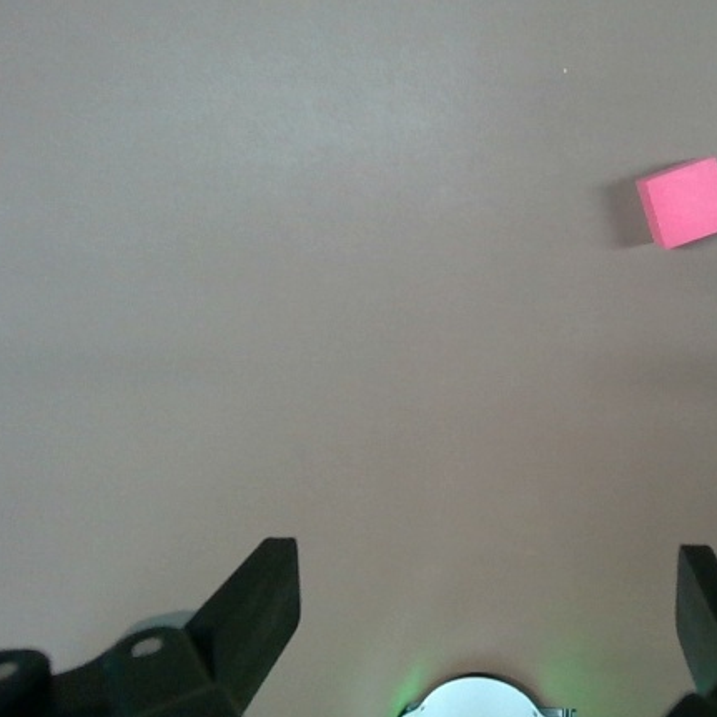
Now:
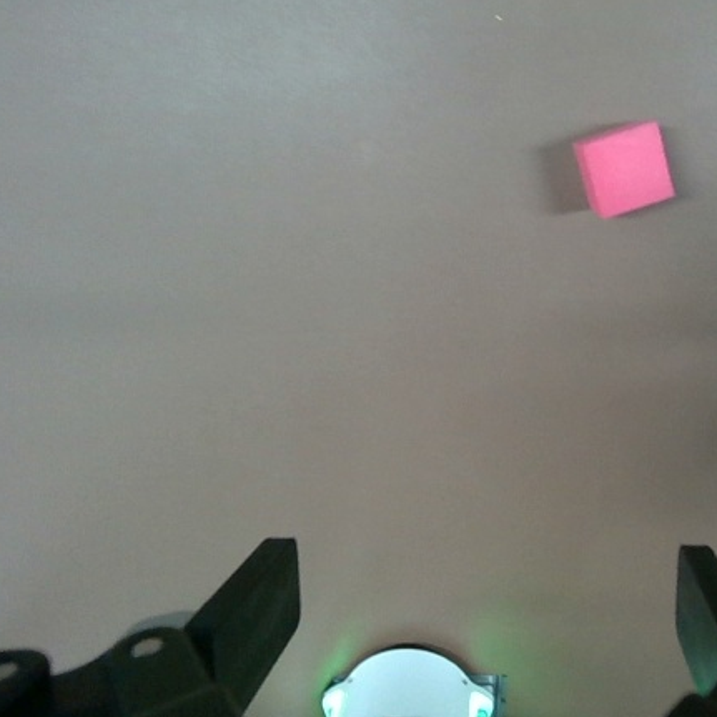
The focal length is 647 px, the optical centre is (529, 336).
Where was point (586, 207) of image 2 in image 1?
[650, 240]
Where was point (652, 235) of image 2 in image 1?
[714, 265]
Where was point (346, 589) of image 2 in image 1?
[420, 616]
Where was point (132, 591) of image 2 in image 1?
hidden
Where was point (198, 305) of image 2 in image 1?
[291, 339]
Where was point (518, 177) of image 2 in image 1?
[584, 214]
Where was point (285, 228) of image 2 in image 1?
[370, 267]
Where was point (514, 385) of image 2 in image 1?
[583, 412]
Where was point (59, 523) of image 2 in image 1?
[158, 545]
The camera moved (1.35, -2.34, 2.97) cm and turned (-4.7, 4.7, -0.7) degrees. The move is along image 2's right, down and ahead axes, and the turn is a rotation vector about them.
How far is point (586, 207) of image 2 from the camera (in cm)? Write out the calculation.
In image 1: (650, 240)
Lens distortion: small
With the camera's turn undone = (650, 240) rotated by (4.7, -4.7, 0.7) degrees = (599, 188)
Shift in y = 188 - 207 = -19 px
Pixels from centre = 188 - 336 = -148 px
Depth = (focal length * move down - pixels from centre * move ahead) / shift = (647 * (-2.34) - (-148) * 2.97) / (-19) = (-1513.98 - (-439.56)) / (-19) = -1074.42 / (-19) = 56.5 cm
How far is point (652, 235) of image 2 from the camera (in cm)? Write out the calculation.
In image 1: (714, 265)
Lens distortion: small
With the camera's turn undone = (714, 265) rotated by (4.7, -4.7, 0.7) degrees = (661, 215)
Shift in y = 215 - 235 = -20 px
Pixels from centre = 215 - 336 = -121 px
Depth = (focal length * move down - pixels from centre * move ahead) / shift = (647 * (-2.34) - (-121) * 2.97) / (-20) = (-1513.98 - (-359.37)) / (-20) = -1154.61 / (-20) = 57.7 cm
